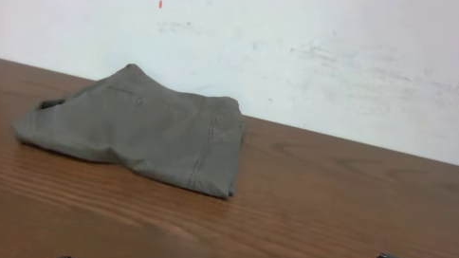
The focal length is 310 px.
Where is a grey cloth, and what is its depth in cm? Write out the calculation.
Pixel: (131, 123)
Edge pixels: (63, 99), (239, 149)
Size in the image = sqrt((239 - 63)**2 + (149 - 99)**2) = 183 px
True size ~ 24.5 cm
Distance = focal length * true size / size in the image = 310 * 24.5 / 183 = 41.5 cm
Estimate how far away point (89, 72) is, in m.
0.60
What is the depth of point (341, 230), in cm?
37.9
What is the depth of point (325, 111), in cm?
58.5
